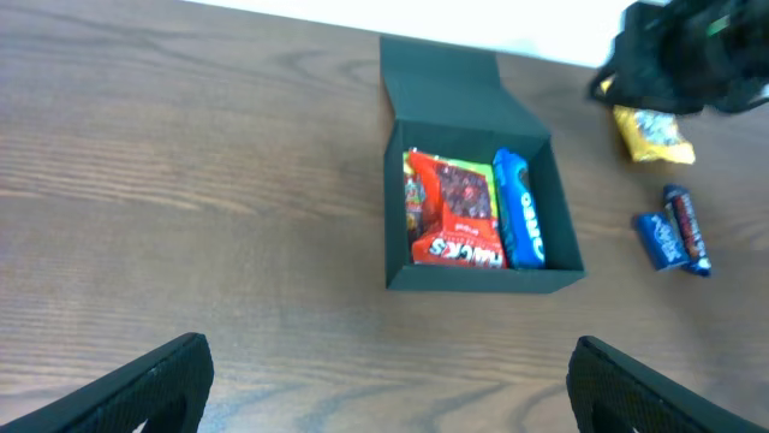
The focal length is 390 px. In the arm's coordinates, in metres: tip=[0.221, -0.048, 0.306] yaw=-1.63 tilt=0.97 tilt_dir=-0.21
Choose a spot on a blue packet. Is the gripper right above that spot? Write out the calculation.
Blue packet: pixel (522, 235)
Where the gripper would land: (316, 407)
Error right in the image ≈ 0.219 m
Error up in the image ≈ 0.183 m
Image right, in the arm's axes = (cos(yaw), sin(yaw)) = (cos(-1.63), sin(-1.63)) = (-0.059, -0.998)
Image up, in the arm's axes = (-sin(yaw), cos(yaw)) = (0.998, -0.059)
Move = error right × image right + error up × image up = 0.219 × (-0.059, -0.998) + 0.183 × (0.998, -0.059) = (0.170, -0.229) m
Target = tip + move = (0.221, -0.048) + (0.170, -0.229) = (0.391, -0.277) m
Length of the move = √(0.170² + (-0.229)²) = 0.285 m
Lined up (within 0.02 m)? 0.285 ≥ 0.02, so no
